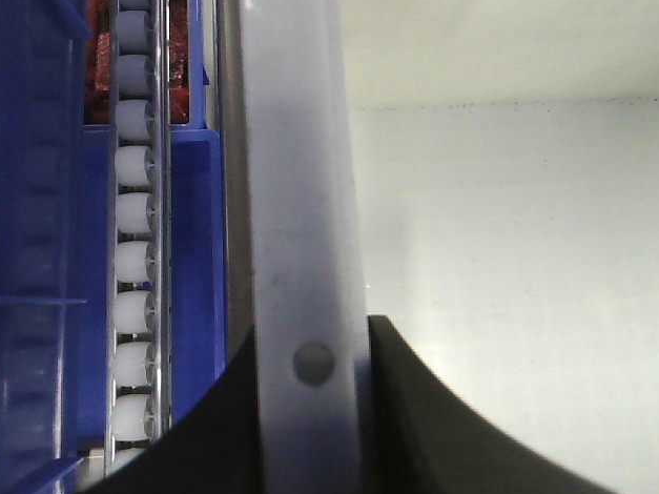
I need to know if pixel (162, 41) is closer than 20 inches to the camera.
Answer: Yes
depth of pixel (166, 211)
Measure in inches. Write numbers in words.
Answer: Sixteen inches
what depth is pixel (400, 423) at
Measure in inches. Write numbers in words.
Answer: Three inches
